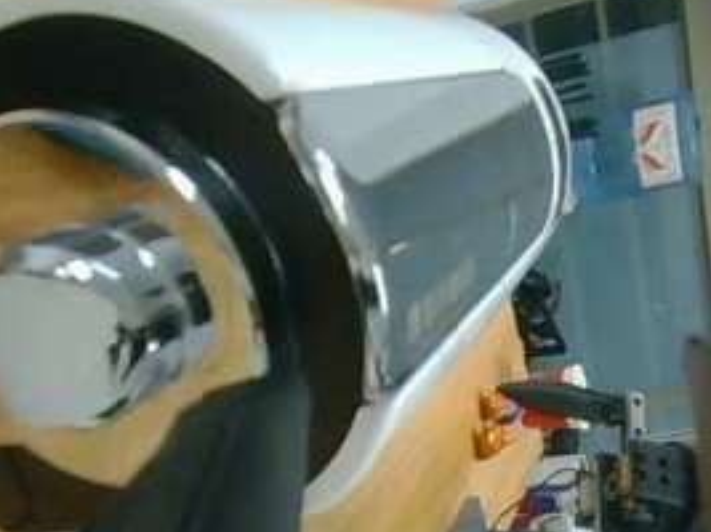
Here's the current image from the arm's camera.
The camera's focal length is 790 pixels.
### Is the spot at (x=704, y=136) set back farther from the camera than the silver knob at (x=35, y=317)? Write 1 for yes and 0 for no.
1

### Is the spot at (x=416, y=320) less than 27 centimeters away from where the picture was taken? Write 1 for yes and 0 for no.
1

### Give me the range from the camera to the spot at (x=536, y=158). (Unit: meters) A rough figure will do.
0.24 meters

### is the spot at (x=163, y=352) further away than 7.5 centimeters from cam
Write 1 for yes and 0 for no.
1

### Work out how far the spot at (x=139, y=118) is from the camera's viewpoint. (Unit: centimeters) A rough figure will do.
13 centimeters

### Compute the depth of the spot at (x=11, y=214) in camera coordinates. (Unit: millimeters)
141 millimeters

